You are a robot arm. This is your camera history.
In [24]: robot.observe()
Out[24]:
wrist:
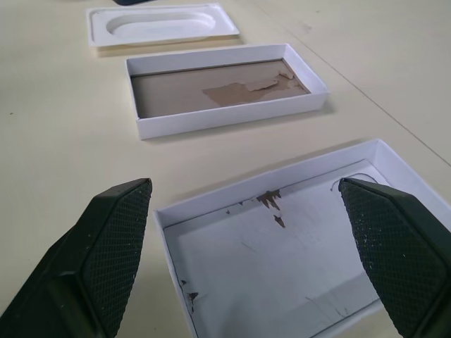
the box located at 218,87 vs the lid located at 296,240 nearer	the lid
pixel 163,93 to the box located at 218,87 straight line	57 mm
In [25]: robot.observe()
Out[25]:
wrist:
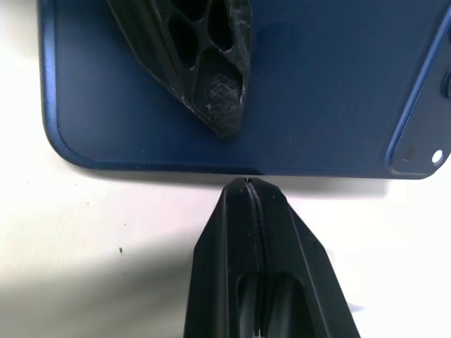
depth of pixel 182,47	69 mm
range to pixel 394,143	117 mm
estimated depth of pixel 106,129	86 mm
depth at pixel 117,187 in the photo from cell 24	87 mm
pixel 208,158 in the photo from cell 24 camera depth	228 mm
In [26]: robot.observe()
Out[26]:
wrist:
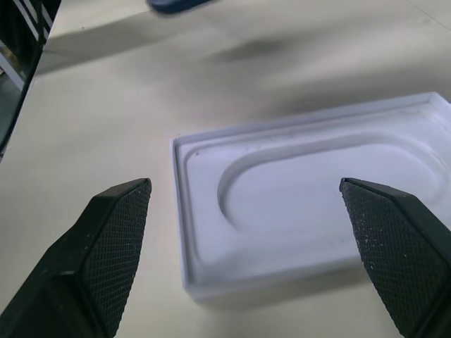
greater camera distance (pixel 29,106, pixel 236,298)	pixel 29,106
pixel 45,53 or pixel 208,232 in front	pixel 208,232
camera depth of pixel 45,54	311 mm
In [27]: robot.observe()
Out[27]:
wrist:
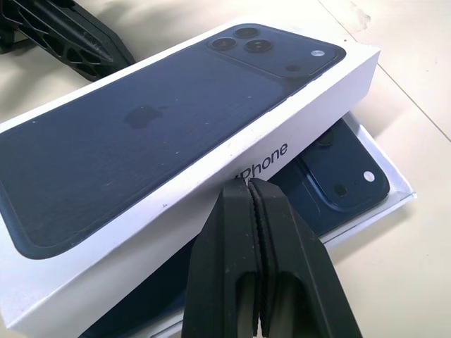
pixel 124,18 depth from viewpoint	217 mm
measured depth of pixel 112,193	87 mm
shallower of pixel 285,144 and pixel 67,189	pixel 67,189
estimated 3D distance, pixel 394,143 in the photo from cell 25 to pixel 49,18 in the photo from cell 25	131 mm
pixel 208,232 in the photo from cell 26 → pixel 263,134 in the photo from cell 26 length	83 mm
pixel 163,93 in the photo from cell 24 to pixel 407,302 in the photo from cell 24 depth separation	208 mm
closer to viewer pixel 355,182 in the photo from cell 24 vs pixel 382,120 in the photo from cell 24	pixel 355,182 in the photo from cell 24
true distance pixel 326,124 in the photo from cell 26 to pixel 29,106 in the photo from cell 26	260 mm
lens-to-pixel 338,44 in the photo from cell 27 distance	140 mm
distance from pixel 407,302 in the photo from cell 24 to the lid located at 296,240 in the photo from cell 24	124 mm
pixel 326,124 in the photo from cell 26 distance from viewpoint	196 mm
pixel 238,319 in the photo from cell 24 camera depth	155 mm
